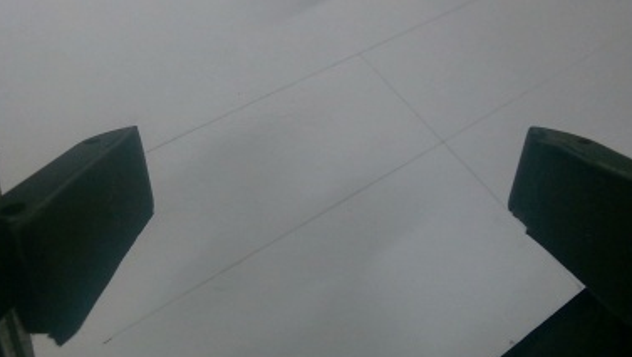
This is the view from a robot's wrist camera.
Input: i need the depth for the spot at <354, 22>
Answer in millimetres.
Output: 286 mm
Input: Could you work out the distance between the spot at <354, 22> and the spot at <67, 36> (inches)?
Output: 8.8 in
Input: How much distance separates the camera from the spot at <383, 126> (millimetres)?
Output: 240 mm
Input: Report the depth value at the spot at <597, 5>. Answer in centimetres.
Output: 29.7 cm
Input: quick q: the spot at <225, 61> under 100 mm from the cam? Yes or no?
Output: no
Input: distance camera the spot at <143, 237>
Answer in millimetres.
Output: 200 mm
